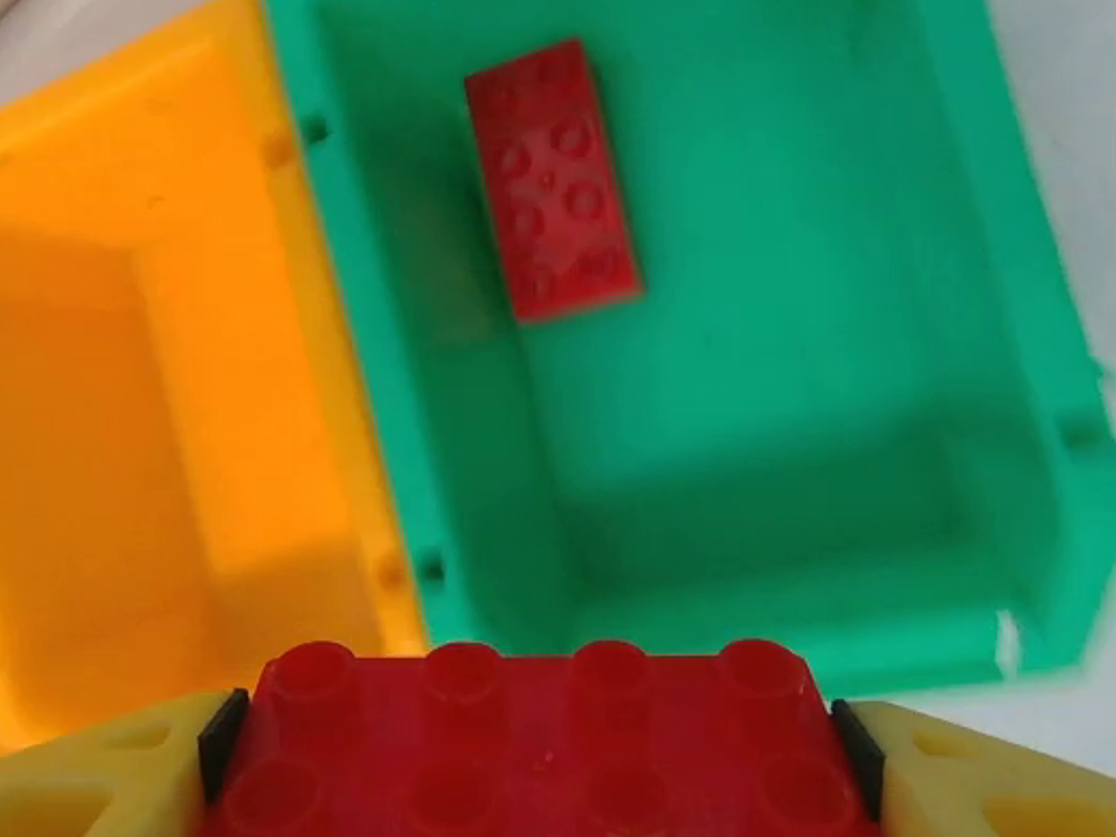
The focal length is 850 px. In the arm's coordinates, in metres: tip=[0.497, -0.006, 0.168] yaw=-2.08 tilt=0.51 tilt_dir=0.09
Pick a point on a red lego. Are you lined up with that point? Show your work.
Red lego: at (545, 820)
Going straight down, the gripper lands at: (541, 745)
Offset right in the picture: about 0.007 m
Offset up in the picture: about 0.003 m
Picture right, in the arm's axes = (cos(yaw), sin(yaw)) = (cos(-2.08), sin(-2.08)) = (-0.487, -0.873)
Picture up, in the arm's axes = (-sin(yaw), cos(yaw)) = (0.873, -0.487)
Move = offset right * picture right + offset up * picture up = 0.007 * (-0.487, -0.873) + 0.003 * (0.873, -0.487) = (-0.001, -0.008) m
Goal = tip + move = (0.497, -0.006) + (-0.001, -0.008) = (0.496, -0.014) m
Distance to move = sqrt((-0.001)^2 + (-0.008)^2) = 0.008 m
Lined up (within 0.02 m)? 0.008 < 0.02, so yes
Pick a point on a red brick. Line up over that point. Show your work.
Red brick: at (553, 177)
Going straight down, the gripper lands at: (541, 745)
Offset right in the picture: about -0.034 m
Offset up in the picture: about 0.093 m
Picture right, in the arm's axes = (cos(yaw), sin(yaw)) = (cos(-2.08), sin(-2.08)) = (-0.487, -0.873)
Picture up, in the arm's axes = (-sin(yaw), cos(yaw)) = (0.873, -0.487)
Move = offset right * picture right + offset up * picture up = -0.034 * (-0.487, -0.873) + 0.093 * (0.873, -0.487) = (0.098, -0.016) m
Goal = tip + move = (0.497, -0.006) + (0.098, -0.016) = (0.595, -0.022) m
Distance to move = sqrt(0.098^2 + (-0.016)^2) = 0.099 m
Lined up before the move (within 0.02 m)? 0.099 >= 0.02, so no
